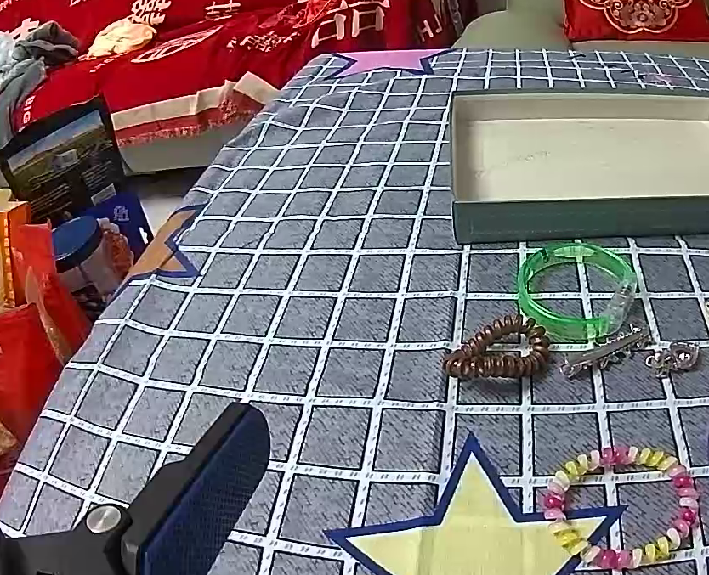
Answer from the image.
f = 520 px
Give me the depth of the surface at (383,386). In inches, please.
11.2 inches
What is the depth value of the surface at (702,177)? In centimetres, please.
36.9 centimetres
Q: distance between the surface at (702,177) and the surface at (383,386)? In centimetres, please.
32.7 centimetres
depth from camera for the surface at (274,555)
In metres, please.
0.220 metres
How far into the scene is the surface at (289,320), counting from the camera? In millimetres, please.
335 millimetres
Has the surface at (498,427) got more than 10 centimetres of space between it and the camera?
yes
